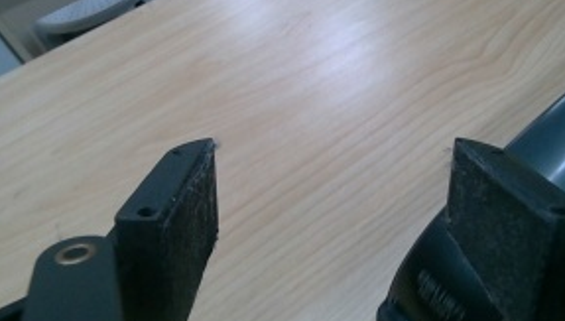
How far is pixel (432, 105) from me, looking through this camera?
~28.2 centimeters
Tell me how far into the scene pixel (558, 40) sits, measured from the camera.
~29.3 centimeters
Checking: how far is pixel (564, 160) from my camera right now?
~14.1 centimeters
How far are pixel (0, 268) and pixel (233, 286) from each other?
~16.0 centimeters
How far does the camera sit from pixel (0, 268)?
~27.7 centimeters
